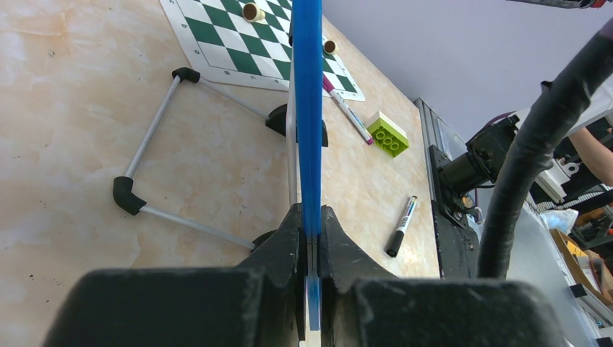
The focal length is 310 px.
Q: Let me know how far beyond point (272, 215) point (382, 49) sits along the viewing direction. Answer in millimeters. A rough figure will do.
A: Around 479 mm, I think.
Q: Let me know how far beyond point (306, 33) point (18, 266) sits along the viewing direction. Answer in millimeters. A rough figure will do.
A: Around 84 mm, I think.
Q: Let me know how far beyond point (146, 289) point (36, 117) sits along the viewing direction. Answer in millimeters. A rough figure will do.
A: Around 153 mm, I think.
